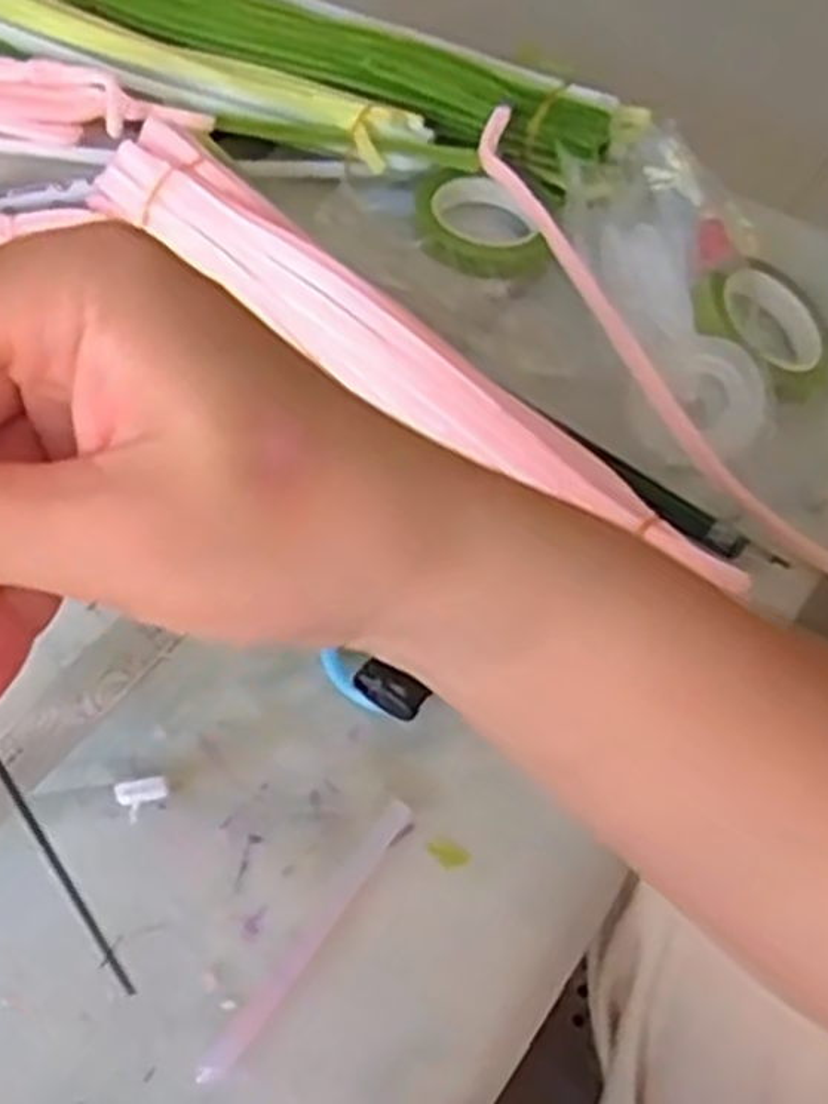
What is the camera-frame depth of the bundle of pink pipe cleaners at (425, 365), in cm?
42.5
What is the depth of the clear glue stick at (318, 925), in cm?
34.0
